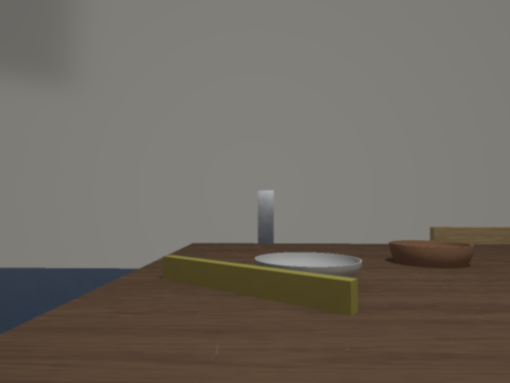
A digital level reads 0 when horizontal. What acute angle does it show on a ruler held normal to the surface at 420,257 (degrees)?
17°.
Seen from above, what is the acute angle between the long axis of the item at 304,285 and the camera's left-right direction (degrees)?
39°.
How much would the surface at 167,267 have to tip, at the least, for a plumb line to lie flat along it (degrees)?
0°.
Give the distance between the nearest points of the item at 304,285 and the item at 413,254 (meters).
0.240m.
